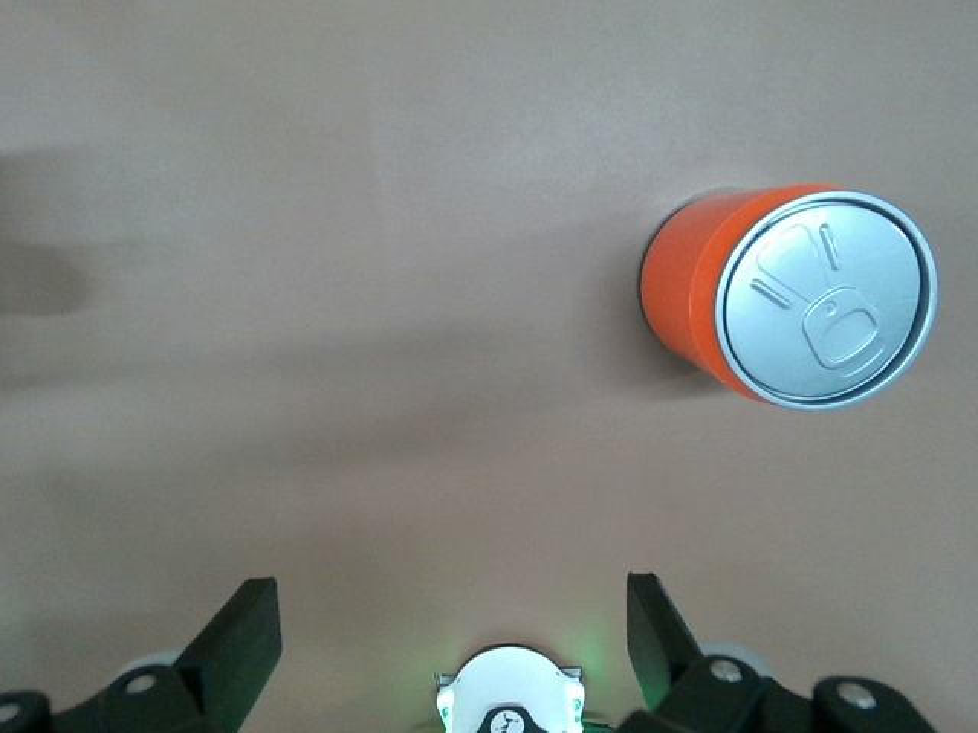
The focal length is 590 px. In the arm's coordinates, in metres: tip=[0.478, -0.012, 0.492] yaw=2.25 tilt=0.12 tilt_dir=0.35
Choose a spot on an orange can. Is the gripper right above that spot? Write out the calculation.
Orange can: at (796, 290)
Going straight down, the gripper lands at: (495, 322)
Offset right in the picture ≈ 0.226 m
Offset up in the picture ≈ 0.053 m
Picture right, in the arm's axes = (cos(yaw), sin(yaw)) = (cos(2.25), sin(2.25)) = (-0.628, 0.778)
Picture up, in the arm's axes = (-sin(yaw), cos(yaw)) = (-0.778, -0.628)
Move = offset right * picture right + offset up * picture up = 0.226 * (-0.628, 0.778) + 0.053 * (-0.778, -0.628) = (-0.183, 0.143) m
New position = tip + move = (0.478, -0.012) + (-0.183, 0.143) = (0.295, 0.131) m
Length of the move = sqrt((-0.183)^2 + 0.143^2) = 0.232 m
Lined up (within 0.02 m)? 0.232 >= 0.02, so no
